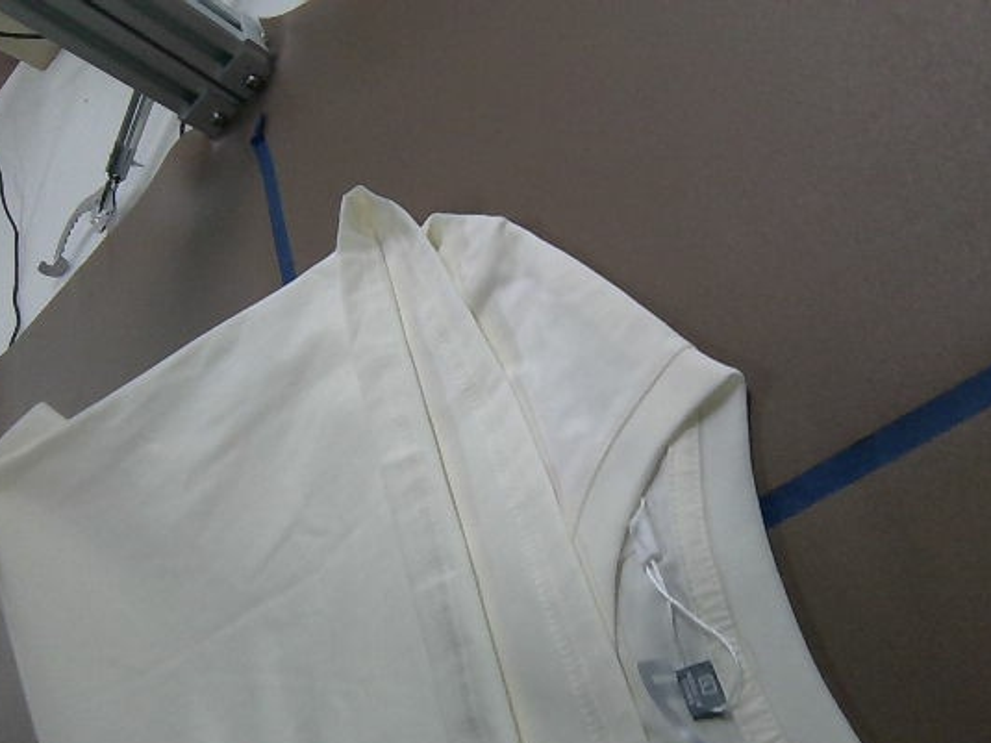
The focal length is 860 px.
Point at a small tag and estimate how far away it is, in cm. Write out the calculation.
Pixel: (699, 680)
Opposite edges: (692, 664), (711, 716)
Apparent size = √((711 - 692)² + (716 - 664)²) = 55 px
True size ≈ 1.6 cm
Distance from the camera = focal length × true size / apparent size = 860 × 1.6 / 55 = 25.0 cm
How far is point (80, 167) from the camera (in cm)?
92.1
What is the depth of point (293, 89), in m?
0.486
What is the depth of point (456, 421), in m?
0.345
